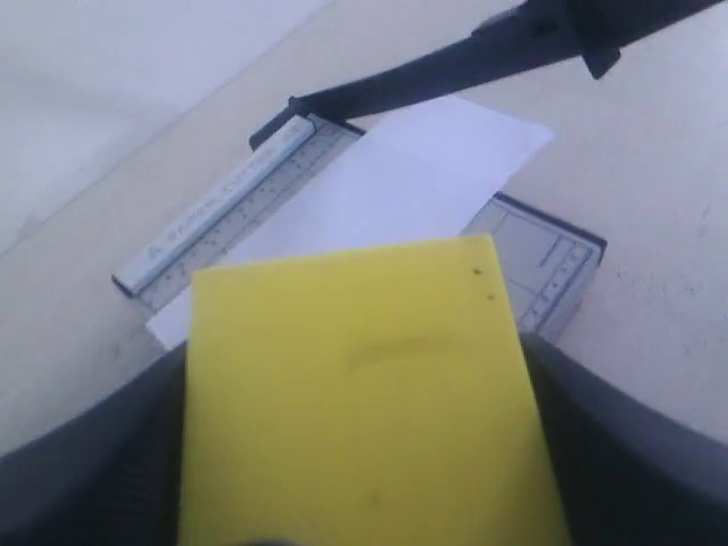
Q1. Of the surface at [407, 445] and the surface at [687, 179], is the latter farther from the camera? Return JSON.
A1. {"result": true}

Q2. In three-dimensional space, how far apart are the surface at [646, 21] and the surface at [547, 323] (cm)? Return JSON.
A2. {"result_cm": 14.6}

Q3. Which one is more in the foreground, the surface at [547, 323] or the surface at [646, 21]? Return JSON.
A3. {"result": "surface at [646, 21]"}

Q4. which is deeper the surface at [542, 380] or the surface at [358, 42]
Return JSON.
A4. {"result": "surface at [358, 42]"}

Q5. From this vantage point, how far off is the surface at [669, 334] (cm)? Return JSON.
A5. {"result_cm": 30.9}

